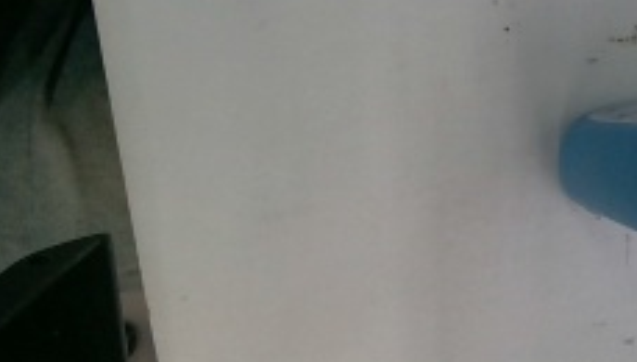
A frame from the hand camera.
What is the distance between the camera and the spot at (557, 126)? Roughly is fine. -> 28 cm
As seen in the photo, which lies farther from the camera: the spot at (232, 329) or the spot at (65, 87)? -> the spot at (65, 87)
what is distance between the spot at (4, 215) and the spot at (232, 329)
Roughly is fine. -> 18 cm
